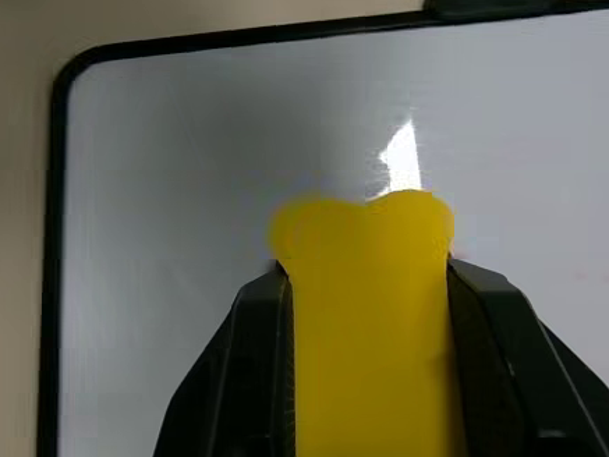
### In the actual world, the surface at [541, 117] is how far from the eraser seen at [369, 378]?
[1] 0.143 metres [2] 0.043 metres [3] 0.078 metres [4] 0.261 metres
3

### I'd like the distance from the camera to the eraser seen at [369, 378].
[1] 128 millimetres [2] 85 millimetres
2

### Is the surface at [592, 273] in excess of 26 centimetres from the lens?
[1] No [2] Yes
1

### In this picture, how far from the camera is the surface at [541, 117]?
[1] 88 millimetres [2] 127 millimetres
2

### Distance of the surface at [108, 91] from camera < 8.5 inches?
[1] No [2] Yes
2

